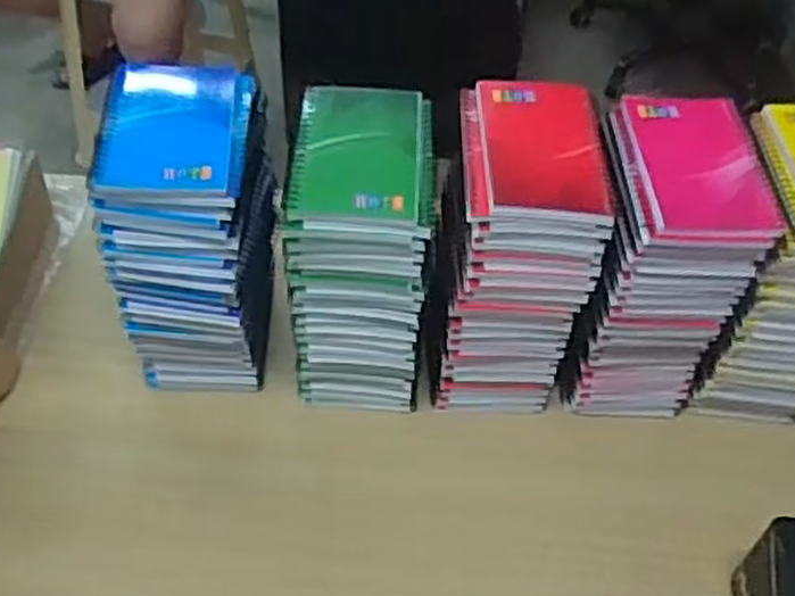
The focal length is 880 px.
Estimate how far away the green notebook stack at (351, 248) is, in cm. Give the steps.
Opposite edges: (369, 88), (342, 405)
Real size ≈ 23.9 cm
Apparent size = √((369 − 342)² + (405 − 88)²) = 318 px
Distance = focal length × real size / apparent size = 880 × 23.9 / 318 = 66.1 cm
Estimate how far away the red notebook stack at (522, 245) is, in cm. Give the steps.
Opposite edges: (543, 81), (514, 411)
Real size ≈ 25.1 cm
Apparent size = √((543 − 514)² + (411 − 81)²) = 331 px
Distance = focal length × real size / apparent size = 880 × 25.1 / 331 = 66.7 cm
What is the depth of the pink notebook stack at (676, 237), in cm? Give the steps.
Opposite edges: (705, 98), (659, 418)
Real size ≈ 25.2 cm
Apparent size = √((705 − 659)² + (418 − 98)²) = 323 px
Distance = focal length × real size / apparent size = 880 × 25.2 / 323 = 68.7 cm
